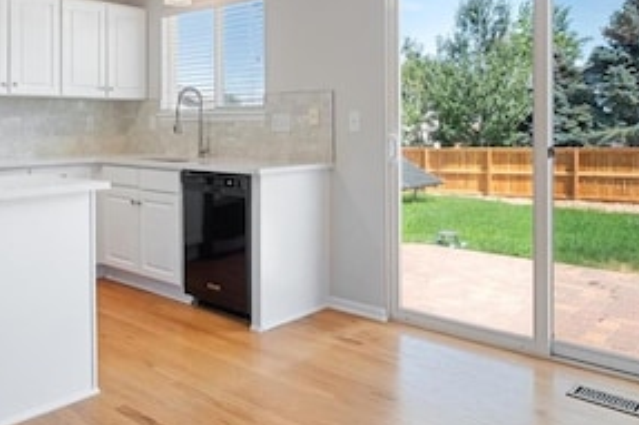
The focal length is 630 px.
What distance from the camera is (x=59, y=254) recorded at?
2.57m

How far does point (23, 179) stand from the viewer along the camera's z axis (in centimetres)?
266

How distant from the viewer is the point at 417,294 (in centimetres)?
377

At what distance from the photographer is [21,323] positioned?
249 centimetres

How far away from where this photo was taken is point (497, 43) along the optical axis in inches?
129

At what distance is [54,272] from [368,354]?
1.56m

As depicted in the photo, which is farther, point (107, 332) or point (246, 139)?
point (246, 139)

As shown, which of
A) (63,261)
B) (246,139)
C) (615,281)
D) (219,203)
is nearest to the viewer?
(63,261)

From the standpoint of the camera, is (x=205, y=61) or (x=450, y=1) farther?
(x=205, y=61)

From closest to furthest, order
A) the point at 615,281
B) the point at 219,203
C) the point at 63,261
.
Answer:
the point at 63,261 → the point at 615,281 → the point at 219,203

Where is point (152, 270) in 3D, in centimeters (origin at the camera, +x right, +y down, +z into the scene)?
(-112, 37, 428)

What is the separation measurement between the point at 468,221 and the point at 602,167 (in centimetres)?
77

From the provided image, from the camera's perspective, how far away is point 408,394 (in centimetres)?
283

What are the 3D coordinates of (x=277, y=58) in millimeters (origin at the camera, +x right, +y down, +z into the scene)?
(-289, -1047, 4167)

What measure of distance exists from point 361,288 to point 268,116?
1.32 meters

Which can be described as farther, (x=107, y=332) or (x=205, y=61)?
(x=205, y=61)

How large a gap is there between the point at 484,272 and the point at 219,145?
2.17 meters

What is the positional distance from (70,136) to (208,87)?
4.27 ft

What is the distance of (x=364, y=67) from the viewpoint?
3.71m

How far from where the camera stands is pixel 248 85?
14.6ft

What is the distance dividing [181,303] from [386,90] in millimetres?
1896

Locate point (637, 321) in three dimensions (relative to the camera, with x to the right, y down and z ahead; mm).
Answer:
(1465, 482, 3071)

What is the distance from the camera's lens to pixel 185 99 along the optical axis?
4.87 m
